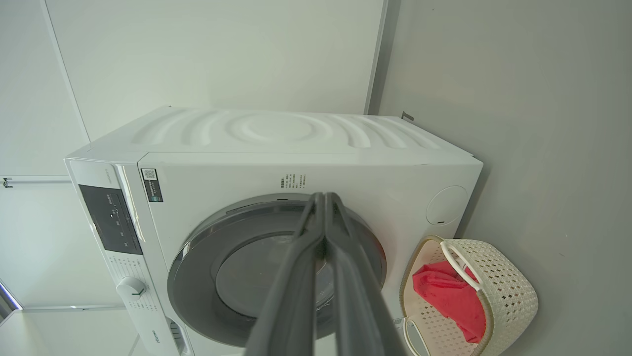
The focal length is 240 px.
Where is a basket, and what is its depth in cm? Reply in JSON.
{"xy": [505, 292], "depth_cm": 38.9}
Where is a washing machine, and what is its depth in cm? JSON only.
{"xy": [196, 181], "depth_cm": 41.5}
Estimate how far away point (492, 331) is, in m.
0.359
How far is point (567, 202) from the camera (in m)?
0.355
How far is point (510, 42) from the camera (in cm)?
45.5
